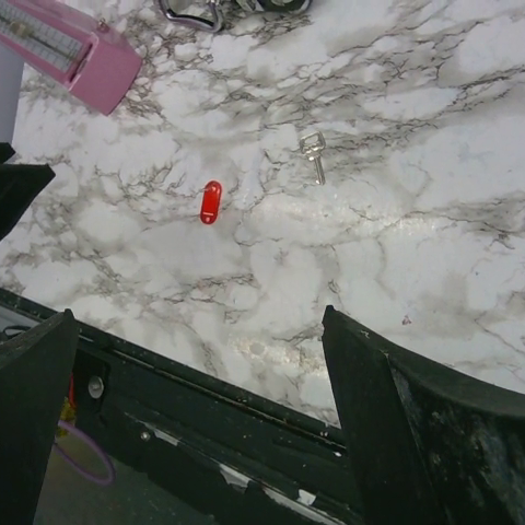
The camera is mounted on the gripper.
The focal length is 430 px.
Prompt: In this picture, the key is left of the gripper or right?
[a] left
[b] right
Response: b

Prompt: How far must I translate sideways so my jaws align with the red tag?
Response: Right: 0.007 m

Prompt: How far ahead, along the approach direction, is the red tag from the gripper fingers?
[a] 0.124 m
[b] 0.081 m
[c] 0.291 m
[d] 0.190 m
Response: c

